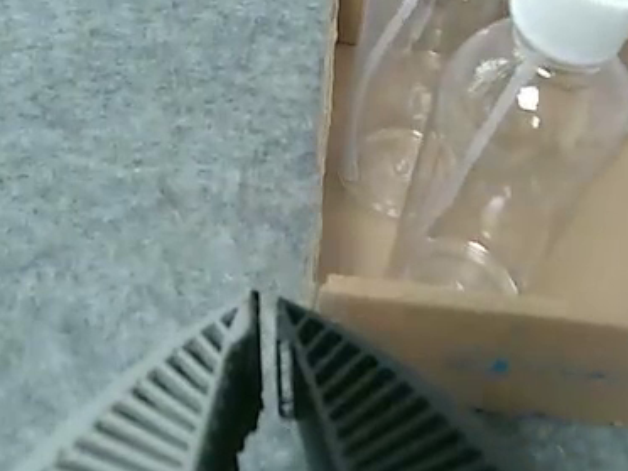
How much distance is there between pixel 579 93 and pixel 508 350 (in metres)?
0.058

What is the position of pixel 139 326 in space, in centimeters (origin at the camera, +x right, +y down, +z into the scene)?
(-4.5, 2.4, 20.2)

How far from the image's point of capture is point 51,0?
0.878 ft

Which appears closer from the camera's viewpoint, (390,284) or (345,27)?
(390,284)

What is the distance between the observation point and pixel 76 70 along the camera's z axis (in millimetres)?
250

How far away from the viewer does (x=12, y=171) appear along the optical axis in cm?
22.7

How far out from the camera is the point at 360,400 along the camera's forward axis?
0.106 m

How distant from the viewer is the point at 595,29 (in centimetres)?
14.0

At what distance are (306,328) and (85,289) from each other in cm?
10.0

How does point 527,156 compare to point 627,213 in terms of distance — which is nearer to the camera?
point 527,156

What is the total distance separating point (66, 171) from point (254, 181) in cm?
5.5

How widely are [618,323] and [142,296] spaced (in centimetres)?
11.9

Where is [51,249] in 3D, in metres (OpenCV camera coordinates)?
(-0.072, 0.004, 0.214)

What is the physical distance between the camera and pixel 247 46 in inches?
10.23

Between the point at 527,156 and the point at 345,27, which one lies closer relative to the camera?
the point at 527,156

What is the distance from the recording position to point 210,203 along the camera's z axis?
223 millimetres

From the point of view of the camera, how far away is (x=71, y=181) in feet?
0.742

